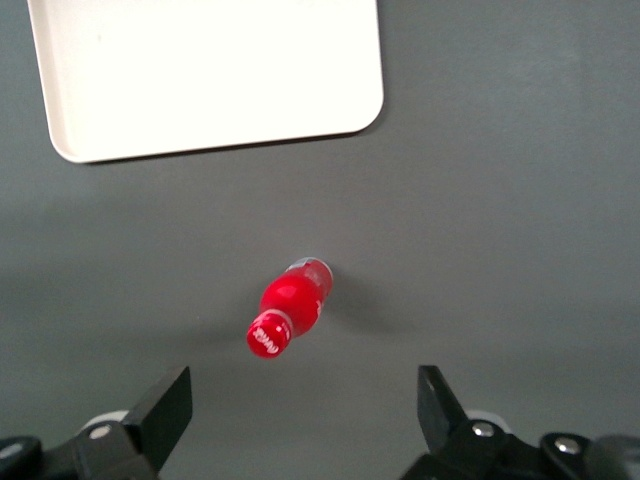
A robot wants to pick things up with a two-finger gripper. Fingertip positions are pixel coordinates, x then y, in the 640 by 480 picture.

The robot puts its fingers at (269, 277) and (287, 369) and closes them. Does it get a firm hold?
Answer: Yes

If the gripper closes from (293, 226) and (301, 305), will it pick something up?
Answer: No

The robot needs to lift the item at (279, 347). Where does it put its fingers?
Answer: [[248, 304], [304, 343]]

